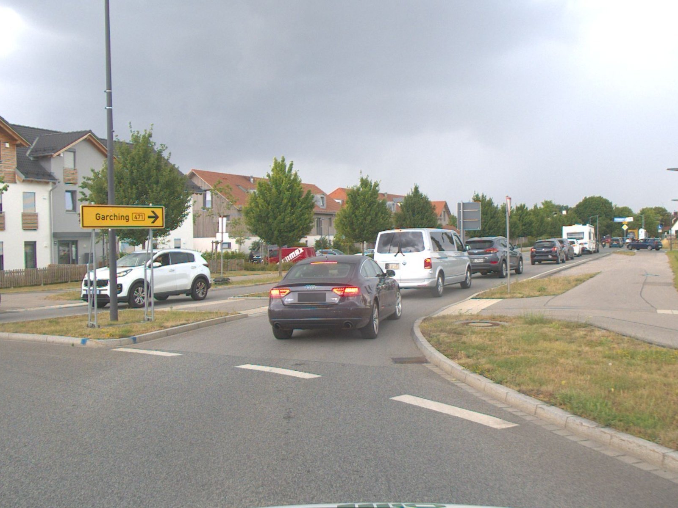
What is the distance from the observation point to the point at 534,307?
15.2m

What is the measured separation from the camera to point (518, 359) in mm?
8520

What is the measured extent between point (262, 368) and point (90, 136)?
1634 inches

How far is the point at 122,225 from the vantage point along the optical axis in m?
14.1

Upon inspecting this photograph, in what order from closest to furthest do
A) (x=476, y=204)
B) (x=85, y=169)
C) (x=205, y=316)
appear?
(x=205, y=316)
(x=85, y=169)
(x=476, y=204)

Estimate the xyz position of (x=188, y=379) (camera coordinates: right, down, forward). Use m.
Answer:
(-1.83, 1.45, 8.38)

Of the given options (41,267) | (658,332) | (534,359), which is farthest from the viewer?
(41,267)

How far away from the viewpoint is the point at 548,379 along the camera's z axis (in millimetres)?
7327

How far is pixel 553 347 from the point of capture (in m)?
9.69

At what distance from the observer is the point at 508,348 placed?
31.8 ft

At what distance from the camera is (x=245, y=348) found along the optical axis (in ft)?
36.2

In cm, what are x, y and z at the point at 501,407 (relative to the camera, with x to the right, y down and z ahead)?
(159, 143, 668)

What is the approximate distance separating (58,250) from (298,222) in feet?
53.4

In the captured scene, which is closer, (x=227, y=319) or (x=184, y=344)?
(x=184, y=344)

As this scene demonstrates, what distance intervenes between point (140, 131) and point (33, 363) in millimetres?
23461

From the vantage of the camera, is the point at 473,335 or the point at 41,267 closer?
the point at 473,335

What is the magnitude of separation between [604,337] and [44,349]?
29.0 ft

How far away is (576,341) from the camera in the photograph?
1015cm

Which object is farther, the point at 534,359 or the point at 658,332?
the point at 658,332

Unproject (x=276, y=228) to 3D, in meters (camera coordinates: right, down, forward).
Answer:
(-3.68, -1.41, 40.39)

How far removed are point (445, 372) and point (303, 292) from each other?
10.6ft

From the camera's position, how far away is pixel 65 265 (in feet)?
142

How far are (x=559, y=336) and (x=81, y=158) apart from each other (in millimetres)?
41937
